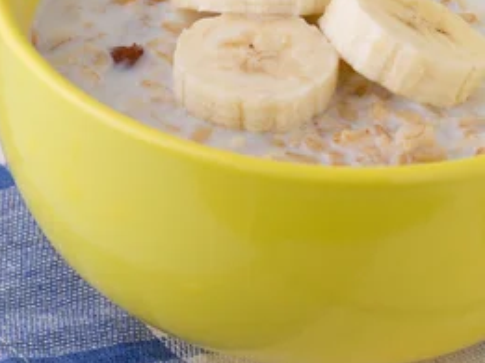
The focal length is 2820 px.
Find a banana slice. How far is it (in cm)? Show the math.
Location: (253, 71)
Edge pixels: (173, 67), (337, 77)
Span in pixels = √((337 - 173)² + (77 - 67)²) = 164 px
Actual span ≈ 3.1 cm
Depth = focal length · actual span / span in pixels = 2820 · 3.1 / 164 = 53.3 cm
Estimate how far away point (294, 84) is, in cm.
53.0
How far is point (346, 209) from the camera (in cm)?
49.8
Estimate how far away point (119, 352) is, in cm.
55.4
